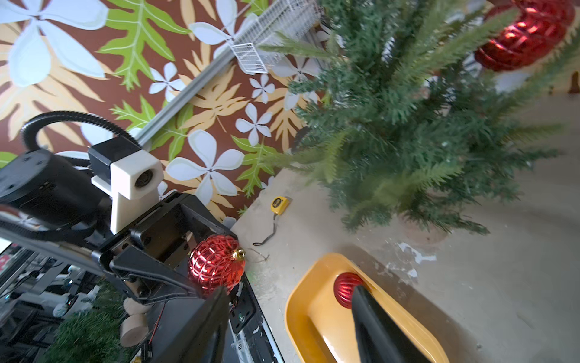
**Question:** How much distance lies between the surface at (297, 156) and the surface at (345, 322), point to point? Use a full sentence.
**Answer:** The direct distance between the surface at (297, 156) and the surface at (345, 322) works out to 323 millimetres.

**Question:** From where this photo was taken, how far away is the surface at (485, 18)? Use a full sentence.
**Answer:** The range from the camera to the surface at (485, 18) is 170 millimetres.

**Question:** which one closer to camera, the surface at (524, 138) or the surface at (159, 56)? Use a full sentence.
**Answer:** Between the surface at (524, 138) and the surface at (159, 56), the one more in the foreground is the surface at (524, 138).

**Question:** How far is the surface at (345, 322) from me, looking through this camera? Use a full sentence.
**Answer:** Along the camera's viewing axis, the surface at (345, 322) is 377 millimetres out.

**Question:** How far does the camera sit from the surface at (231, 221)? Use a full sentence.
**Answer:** The distance between the lens and the surface at (231, 221) is 851 millimetres.

